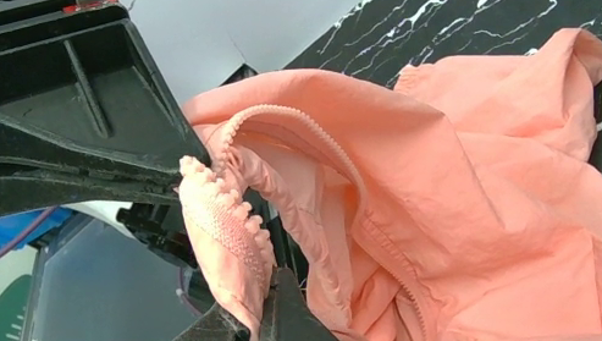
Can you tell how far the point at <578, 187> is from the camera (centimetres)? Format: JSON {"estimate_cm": 35.9}
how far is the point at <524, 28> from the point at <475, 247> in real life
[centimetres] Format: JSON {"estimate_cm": 23.9}
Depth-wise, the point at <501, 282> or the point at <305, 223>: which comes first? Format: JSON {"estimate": "point at <305, 223>"}
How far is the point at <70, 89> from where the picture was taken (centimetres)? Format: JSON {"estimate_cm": 18.8}
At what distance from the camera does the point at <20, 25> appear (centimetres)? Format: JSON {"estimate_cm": 18.7}
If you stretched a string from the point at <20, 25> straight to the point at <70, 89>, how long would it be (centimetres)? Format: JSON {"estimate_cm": 2.8}
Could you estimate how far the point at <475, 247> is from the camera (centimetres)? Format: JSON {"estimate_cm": 33.3}
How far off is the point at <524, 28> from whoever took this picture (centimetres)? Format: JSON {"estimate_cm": 47.6}
